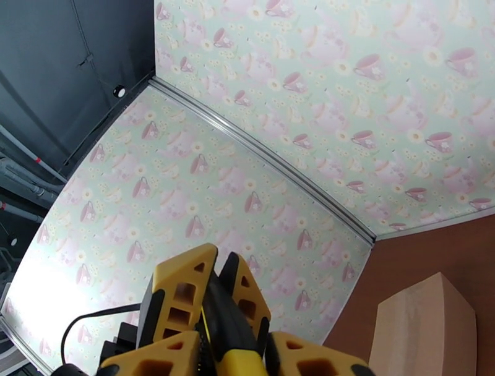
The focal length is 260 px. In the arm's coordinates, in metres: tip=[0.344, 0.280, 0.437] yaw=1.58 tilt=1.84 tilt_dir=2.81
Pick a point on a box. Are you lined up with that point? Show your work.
Box: pixel (425, 328)
Going straight down, the gripper lands at: (244, 337)
Error right in the image ~ 0.059 m
Error up in the image ~ 0.138 m
Image right, in the arm's axes = (cos(yaw), sin(yaw)) = (cos(1.58), sin(1.58)) = (-0.009, 1.000)
Image up, in the arm's axes = (-sin(yaw), cos(yaw)) = (-1.000, -0.009)
Move = error right * image right + error up * image up = 0.059 * (-0.009, 1.000) + 0.138 * (-1.000, -0.009) = (-0.139, 0.058) m
Target = tip + move = (0.344, 0.280) + (-0.139, 0.058) = (0.205, 0.338) m
Distance to move = sqrt((-0.139)**2 + 0.058**2) = 0.151 m
Lined up (within 0.02 m)? 0.151 >= 0.02, so no
